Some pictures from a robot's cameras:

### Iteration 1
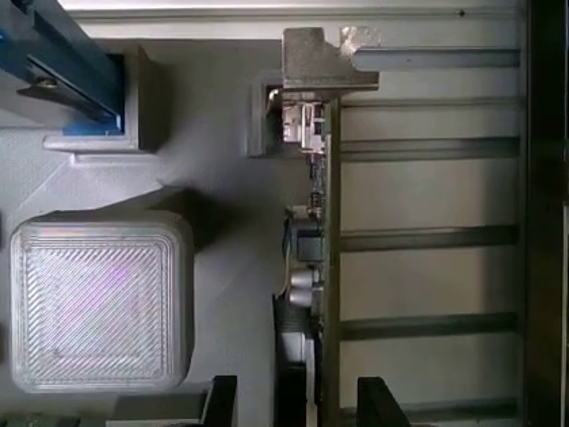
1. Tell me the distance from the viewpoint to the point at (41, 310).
3.2 inches.
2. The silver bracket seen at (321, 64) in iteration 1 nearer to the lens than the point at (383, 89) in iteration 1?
Yep.
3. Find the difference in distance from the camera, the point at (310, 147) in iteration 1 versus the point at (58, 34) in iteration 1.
1.4 inches.

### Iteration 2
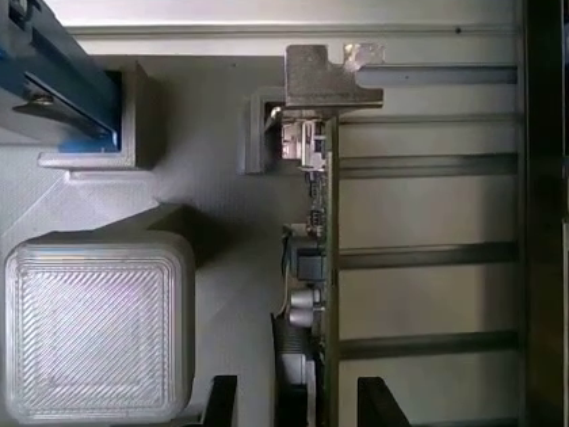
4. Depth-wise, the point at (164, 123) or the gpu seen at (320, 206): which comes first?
The gpu seen at (320, 206).
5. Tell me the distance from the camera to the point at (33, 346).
3.1 inches.

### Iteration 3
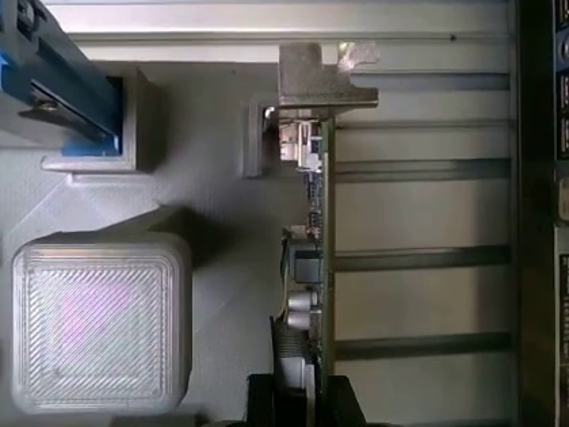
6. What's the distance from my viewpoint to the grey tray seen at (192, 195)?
8.8 inches.
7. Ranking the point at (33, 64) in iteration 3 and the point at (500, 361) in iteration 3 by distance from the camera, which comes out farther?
The point at (500, 361) in iteration 3.
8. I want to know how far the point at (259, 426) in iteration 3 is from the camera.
4.1 inches.
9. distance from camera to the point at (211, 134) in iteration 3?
8.9 inches.
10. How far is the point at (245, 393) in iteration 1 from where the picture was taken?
9.1 inches.
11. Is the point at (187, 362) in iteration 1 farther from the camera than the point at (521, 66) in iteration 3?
Nope.
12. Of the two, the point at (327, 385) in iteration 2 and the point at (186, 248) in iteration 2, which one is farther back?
The point at (327, 385) in iteration 2.
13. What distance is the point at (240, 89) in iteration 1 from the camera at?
8.7 inches.
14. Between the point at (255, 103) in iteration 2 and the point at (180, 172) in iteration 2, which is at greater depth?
The point at (180, 172) in iteration 2.
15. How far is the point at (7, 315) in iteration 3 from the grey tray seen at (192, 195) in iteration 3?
3.6 inches.
